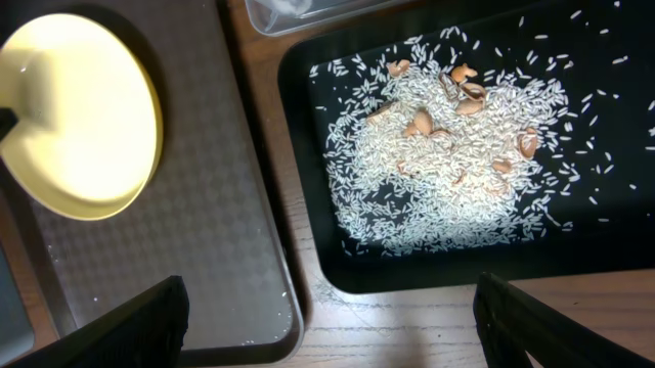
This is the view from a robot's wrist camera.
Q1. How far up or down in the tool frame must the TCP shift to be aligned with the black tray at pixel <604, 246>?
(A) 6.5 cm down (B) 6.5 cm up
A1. A

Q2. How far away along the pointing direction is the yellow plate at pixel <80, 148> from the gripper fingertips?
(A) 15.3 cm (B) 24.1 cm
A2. B

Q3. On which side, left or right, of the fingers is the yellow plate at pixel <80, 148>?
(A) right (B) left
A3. B

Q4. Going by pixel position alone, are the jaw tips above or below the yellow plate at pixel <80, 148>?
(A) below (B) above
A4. A

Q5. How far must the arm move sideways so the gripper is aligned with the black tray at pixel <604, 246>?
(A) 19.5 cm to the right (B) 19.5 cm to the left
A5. A

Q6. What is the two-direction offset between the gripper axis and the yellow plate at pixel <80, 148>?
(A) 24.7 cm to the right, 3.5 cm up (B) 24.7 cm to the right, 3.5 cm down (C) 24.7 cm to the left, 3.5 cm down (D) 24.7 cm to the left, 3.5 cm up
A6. C

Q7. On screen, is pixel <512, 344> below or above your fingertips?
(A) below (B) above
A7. A

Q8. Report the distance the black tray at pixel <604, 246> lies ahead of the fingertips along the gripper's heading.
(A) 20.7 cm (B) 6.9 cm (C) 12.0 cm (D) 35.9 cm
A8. C

